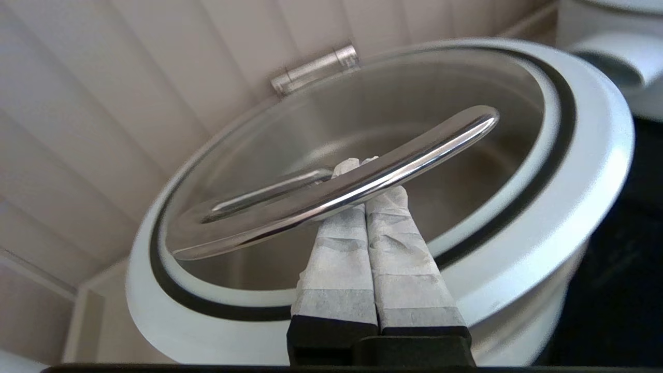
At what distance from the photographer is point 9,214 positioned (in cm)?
40.5

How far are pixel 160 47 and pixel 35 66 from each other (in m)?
0.122

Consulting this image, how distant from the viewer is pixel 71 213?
16.97 inches

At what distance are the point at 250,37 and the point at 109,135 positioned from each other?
0.208 meters

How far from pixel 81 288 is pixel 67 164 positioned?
172 mm

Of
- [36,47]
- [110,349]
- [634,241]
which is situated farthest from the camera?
[110,349]

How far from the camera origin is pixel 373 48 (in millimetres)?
465

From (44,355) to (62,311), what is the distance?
67 millimetres

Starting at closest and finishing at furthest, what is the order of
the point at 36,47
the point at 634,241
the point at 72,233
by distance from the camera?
the point at 634,241, the point at 36,47, the point at 72,233

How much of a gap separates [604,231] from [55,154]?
0.578 m

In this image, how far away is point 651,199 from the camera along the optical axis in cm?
29.3

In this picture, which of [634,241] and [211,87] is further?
[211,87]

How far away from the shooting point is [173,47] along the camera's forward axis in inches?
14.95

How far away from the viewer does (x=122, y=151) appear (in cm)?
41.6

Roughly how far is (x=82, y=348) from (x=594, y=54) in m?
0.623

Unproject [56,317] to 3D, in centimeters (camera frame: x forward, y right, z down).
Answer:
(44.7, -37.0, 17.0)

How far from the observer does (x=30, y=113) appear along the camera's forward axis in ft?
1.187

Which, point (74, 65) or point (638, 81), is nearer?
point (638, 81)

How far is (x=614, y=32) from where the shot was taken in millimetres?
316

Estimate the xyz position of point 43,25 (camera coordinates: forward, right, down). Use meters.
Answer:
(0.329, -0.284, -0.164)

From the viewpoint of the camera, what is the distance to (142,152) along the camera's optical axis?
425mm

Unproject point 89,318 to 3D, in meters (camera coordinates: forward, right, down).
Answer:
(0.418, -0.304, 0.160)
